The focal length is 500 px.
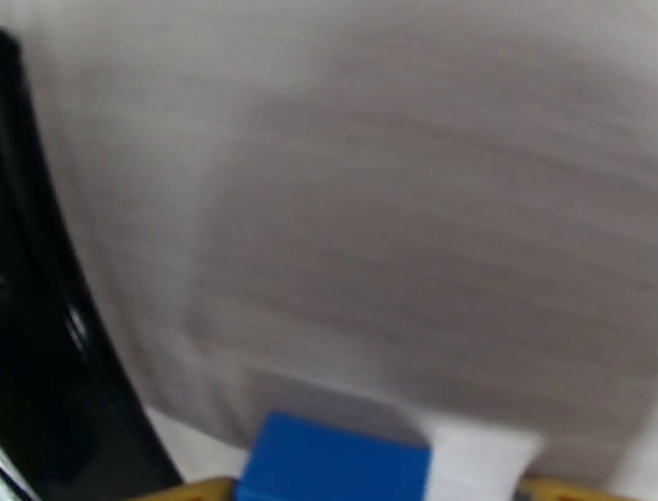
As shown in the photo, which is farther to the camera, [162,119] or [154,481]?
[154,481]

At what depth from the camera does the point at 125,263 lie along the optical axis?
80 mm

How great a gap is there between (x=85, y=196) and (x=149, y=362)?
36mm

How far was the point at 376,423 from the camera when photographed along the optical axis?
0.275ft

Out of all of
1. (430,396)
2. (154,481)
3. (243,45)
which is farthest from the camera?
(154,481)

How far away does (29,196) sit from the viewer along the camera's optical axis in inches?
2.80

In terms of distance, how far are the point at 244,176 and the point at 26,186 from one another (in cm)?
4.0

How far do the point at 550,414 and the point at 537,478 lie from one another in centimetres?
1.9

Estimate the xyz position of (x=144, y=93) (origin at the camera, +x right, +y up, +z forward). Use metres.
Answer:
(-0.026, 0.022, 0.063)

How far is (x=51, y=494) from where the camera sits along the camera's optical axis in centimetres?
7.9

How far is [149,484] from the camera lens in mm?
103

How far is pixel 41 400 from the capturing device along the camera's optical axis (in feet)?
0.25

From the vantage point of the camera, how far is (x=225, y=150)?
0.211 ft

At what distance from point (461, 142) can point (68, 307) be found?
7.2 cm

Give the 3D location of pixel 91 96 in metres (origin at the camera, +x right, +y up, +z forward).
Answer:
(-0.036, 0.023, 0.065)

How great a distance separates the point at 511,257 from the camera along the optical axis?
0.200 feet

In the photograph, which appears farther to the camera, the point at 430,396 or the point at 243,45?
the point at 430,396

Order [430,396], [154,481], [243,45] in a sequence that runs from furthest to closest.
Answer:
[154,481] > [430,396] > [243,45]

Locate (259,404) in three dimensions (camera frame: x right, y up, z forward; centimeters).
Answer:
(-1.3, -2.8, 8.9)

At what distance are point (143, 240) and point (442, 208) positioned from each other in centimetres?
4.7

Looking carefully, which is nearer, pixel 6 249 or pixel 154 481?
pixel 6 249

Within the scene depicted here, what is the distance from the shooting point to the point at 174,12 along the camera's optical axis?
0.183 ft

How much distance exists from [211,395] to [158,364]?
12 millimetres
